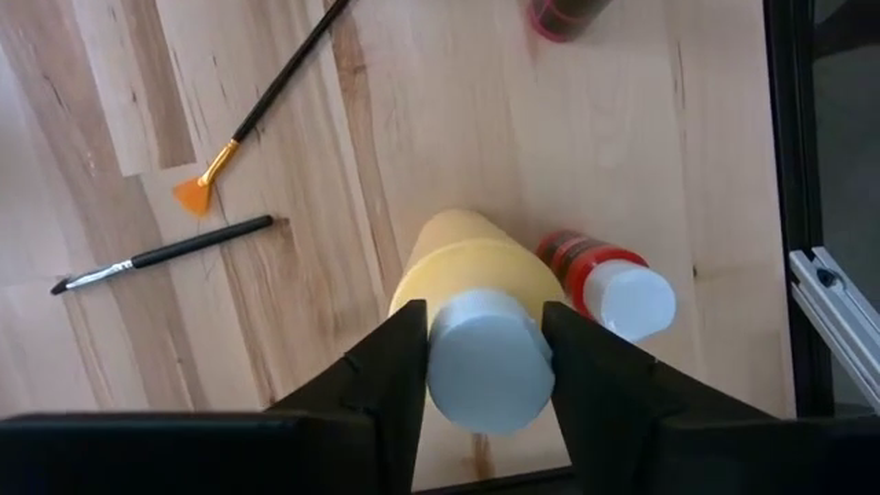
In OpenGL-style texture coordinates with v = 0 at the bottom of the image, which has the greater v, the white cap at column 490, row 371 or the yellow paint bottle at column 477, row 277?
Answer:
the yellow paint bottle
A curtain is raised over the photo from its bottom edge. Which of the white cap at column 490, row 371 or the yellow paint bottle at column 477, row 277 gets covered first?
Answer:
the white cap
